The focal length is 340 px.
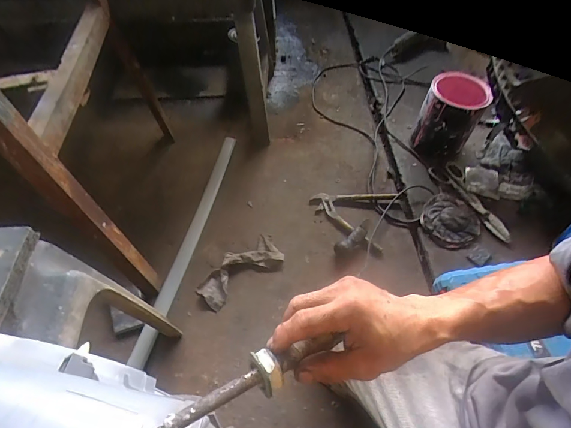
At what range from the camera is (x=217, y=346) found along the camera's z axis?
0.74 meters

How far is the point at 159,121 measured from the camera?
1080 mm

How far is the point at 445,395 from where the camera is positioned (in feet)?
1.50

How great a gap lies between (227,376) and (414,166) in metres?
0.76

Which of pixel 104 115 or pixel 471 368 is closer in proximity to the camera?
pixel 471 368

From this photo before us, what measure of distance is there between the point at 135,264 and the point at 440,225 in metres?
0.73

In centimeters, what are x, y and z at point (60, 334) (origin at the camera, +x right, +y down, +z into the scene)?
(-25.1, 13.5, 38.2)

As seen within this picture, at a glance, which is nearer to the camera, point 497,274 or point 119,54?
point 497,274

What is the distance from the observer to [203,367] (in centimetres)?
72.2

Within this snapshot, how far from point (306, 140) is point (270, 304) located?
1.779 ft

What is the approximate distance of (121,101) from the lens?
1.09 metres

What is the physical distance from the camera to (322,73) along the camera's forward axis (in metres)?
1.31

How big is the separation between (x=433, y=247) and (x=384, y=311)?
658 millimetres

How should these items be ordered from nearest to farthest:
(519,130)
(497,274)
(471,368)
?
(497,274) < (471,368) < (519,130)

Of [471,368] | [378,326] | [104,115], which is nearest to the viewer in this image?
[378,326]

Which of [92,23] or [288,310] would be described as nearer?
[288,310]

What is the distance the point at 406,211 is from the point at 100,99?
0.99 m

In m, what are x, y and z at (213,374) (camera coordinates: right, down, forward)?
(-0.149, 0.334, 0.713)

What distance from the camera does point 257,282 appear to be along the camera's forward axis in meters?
0.82

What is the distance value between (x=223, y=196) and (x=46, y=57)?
758mm

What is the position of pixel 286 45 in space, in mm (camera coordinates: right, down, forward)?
(3, -629, 1277)

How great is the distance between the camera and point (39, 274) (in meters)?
0.41

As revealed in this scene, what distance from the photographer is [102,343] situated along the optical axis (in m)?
0.72
